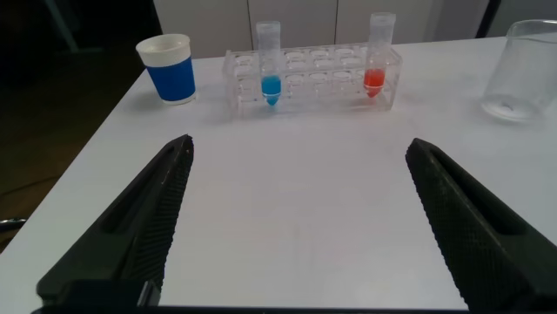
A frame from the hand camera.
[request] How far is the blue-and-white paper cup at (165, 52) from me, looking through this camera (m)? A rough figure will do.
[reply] Close to 0.39 m.
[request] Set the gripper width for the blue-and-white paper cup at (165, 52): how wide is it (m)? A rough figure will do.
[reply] Probably around 0.06 m.
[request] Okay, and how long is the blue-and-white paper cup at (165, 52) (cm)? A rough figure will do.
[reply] It measures roughly 11 cm.
